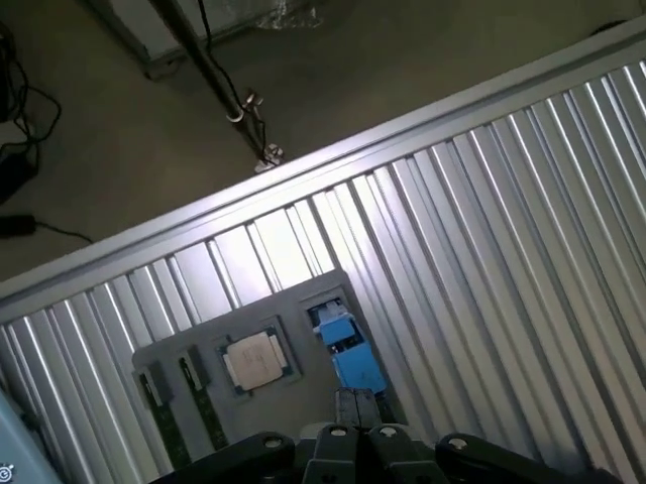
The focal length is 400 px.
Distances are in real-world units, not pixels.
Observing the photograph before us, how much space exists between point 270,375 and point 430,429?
15.3 centimetres

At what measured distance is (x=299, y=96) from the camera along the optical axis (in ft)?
3.899

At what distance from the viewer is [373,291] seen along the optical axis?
36.1 centimetres

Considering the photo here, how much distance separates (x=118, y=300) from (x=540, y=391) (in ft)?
1.285

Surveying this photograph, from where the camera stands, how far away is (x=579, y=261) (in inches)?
14.27

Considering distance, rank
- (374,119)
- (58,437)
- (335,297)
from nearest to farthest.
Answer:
(335,297)
(58,437)
(374,119)

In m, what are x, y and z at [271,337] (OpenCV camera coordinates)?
(-0.044, 0.078, 0.340)

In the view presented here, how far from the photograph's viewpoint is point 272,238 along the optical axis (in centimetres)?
36.2

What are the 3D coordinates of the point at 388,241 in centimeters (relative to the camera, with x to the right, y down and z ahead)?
(6.0, -0.5, 36.3)

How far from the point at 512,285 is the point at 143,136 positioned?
1171 mm

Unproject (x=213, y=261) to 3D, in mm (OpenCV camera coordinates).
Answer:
(-99, 14, 361)

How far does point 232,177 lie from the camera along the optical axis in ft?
3.918

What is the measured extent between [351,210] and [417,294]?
9.8 cm

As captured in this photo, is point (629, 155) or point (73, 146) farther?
point (73, 146)

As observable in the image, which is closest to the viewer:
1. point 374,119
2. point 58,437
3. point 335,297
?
point 335,297

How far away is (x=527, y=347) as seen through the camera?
1.176ft

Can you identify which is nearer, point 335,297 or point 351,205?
point 335,297

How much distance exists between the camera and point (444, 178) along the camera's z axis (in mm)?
367

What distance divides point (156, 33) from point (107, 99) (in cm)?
27.8

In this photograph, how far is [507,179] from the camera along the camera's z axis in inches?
14.46

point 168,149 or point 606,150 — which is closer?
point 606,150

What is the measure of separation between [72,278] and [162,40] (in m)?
1.001

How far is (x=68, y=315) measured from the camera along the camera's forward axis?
358 mm
